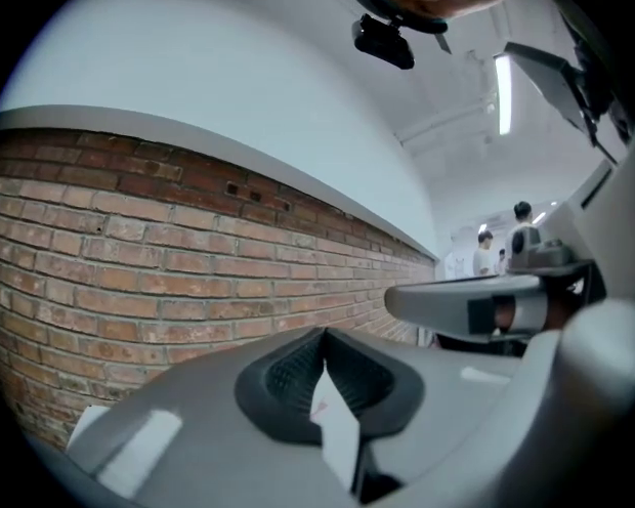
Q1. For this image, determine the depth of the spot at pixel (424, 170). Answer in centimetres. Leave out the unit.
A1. 235.5

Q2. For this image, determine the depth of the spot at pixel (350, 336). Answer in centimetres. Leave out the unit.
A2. 9.1

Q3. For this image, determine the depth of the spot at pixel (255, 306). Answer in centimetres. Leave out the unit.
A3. 41.3

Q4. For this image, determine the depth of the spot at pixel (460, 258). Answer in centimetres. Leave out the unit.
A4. 311.2

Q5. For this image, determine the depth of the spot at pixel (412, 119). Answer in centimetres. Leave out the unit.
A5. 146.1

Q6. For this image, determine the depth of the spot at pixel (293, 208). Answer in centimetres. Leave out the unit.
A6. 54.3

